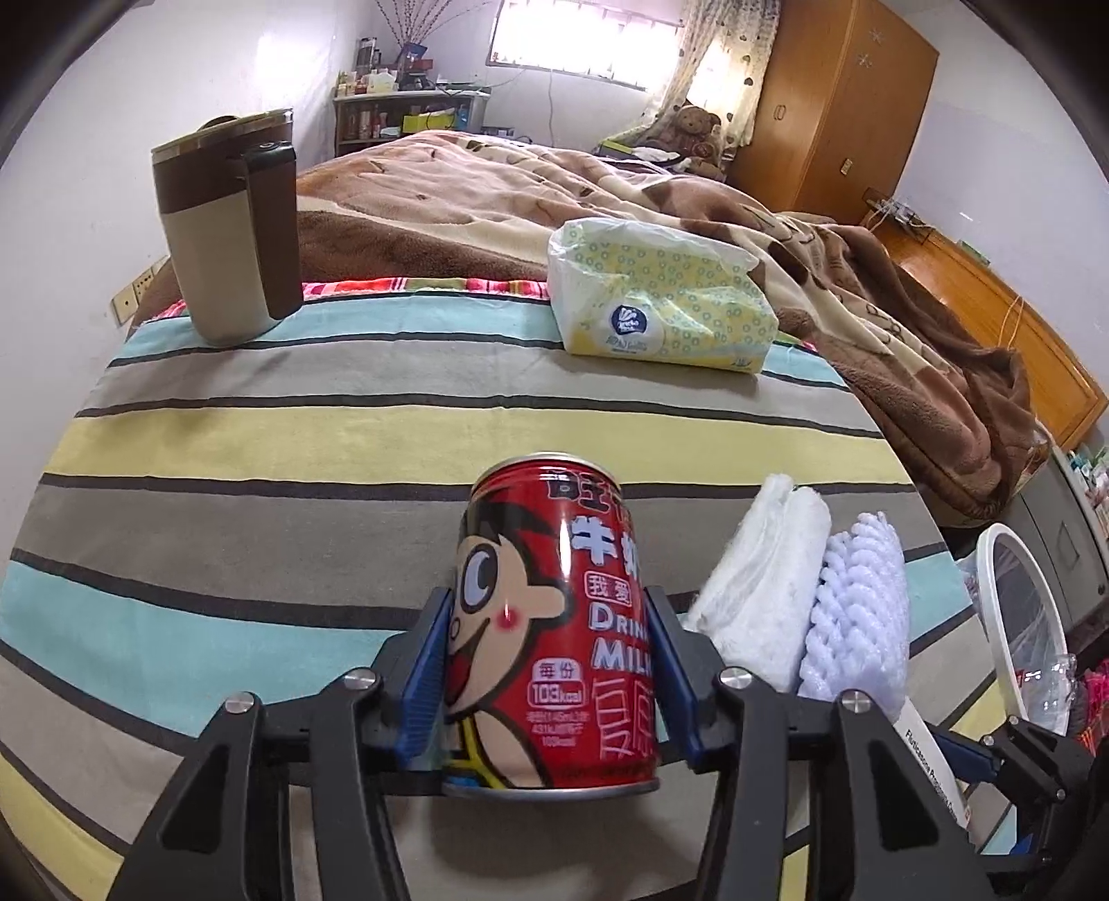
Input: Could you tell me the width of the red milk can at (552, 645)?
[a] 48 millimeters [b] 25 millimeters [c] 13 millimeters
Output: a
Input: Which is nearer in depth, the striped counter at (276, 443) or the red milk can at (552, 645)?
[a] the striped counter [b] the red milk can
Output: b
